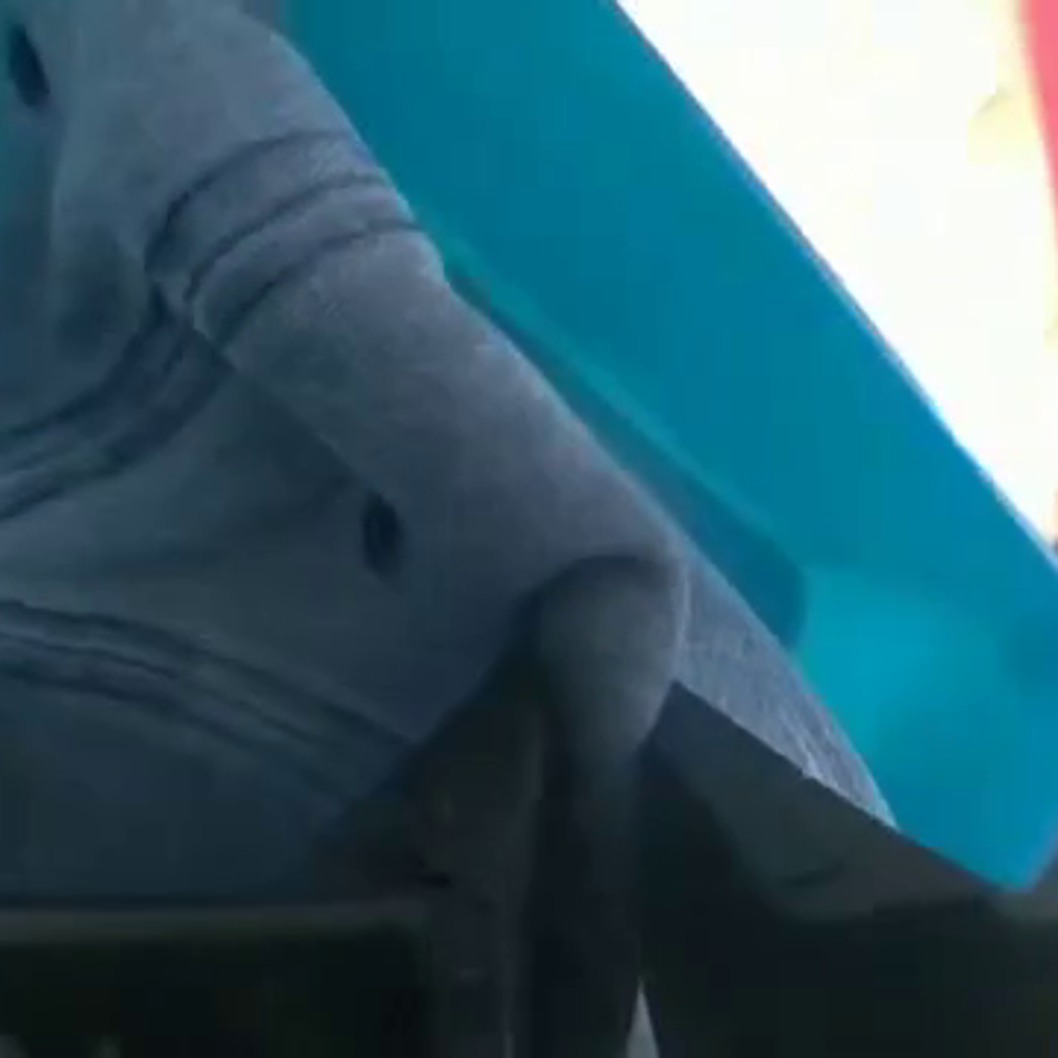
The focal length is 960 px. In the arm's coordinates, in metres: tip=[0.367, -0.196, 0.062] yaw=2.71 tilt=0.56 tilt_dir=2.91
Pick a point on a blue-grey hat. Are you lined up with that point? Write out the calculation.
Blue-grey hat: at (592, 624)
Spot straight below the gripper: (374, 573)
Offset right in the picture ≈ -0.009 m (as if seen from straight overhead; perspective puts the point's pixel right of the landing spot)
Offset up in the picture ≈ 0.015 m (as if seen from straight overhead; perspective puts the point's pixel below the landing spot)
Picture right, in the arm's axes = (cos(yaw), sin(yaw)) = (cos(2.71), sin(2.71)) = (-0.908, 0.418)
Picture up, in the arm's axes = (-sin(yaw), cos(yaw)) = (-0.418, -0.908)
Move = offset right * picture right + offset up * picture up = -0.009 * (-0.908, 0.418) + 0.015 * (-0.418, -0.908) = (0.002, -0.017) m
Target = tip + move = (0.367, -0.196) + (0.002, -0.017) = (0.369, -0.213) m
Distance to move = sqrt(0.002^2 + (-0.017)^2) = 0.017 m
Lined up (within 0.02 m)? 0.017 < 0.02, so yes
